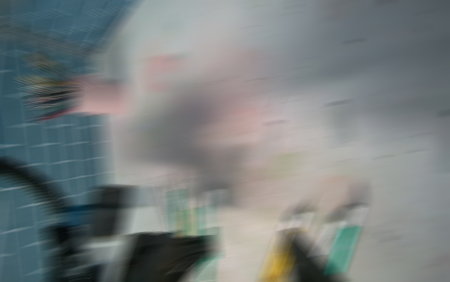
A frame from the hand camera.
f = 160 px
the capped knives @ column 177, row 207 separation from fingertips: 28 cm
